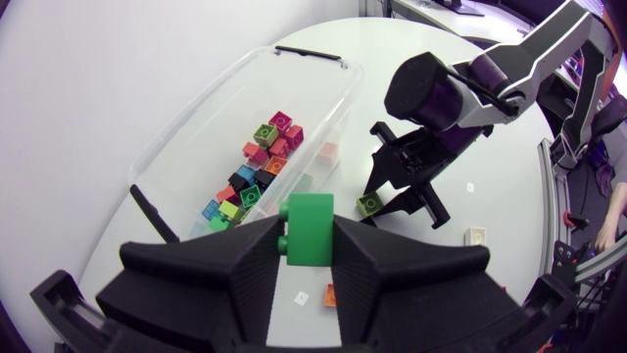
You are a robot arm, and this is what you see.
I'd like the distance from the camera to the container at 216,108.
29.6 cm
Would you say the green brick at 309,230 sits under 7 cm away from the camera? Yes or no?
no
Camera distance of the point at 330,318?
24.7 cm
Which of the two, the point at 168,158 or the point at 451,175, is further from the camera?
the point at 451,175
Does the point at 419,254 fall at a range of less than 9 cm from the camera? Yes or no?
yes
